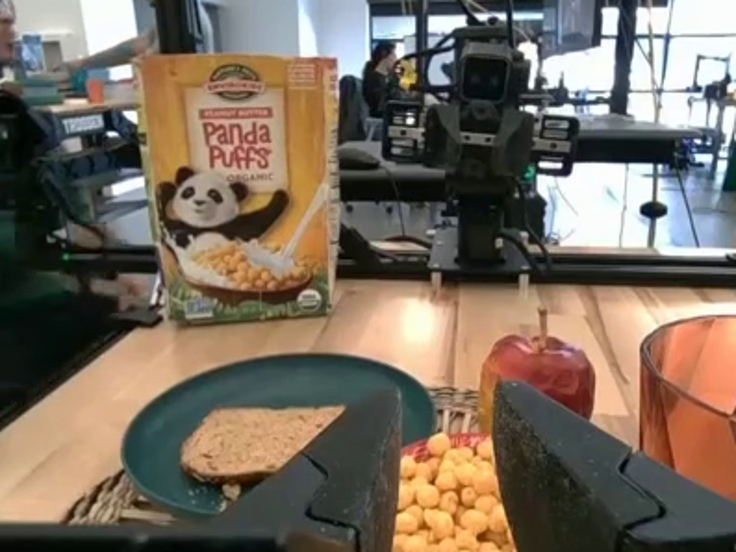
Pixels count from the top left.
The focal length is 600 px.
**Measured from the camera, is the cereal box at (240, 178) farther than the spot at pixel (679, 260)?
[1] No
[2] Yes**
1

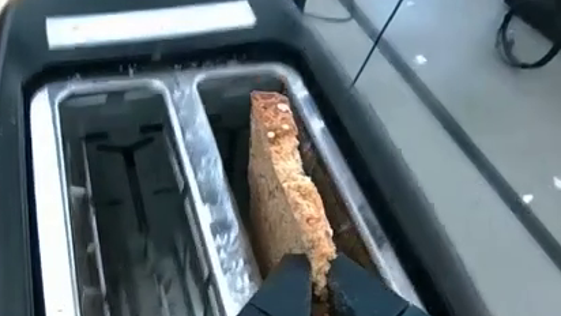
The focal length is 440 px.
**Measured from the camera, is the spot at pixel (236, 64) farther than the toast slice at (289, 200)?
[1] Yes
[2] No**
1

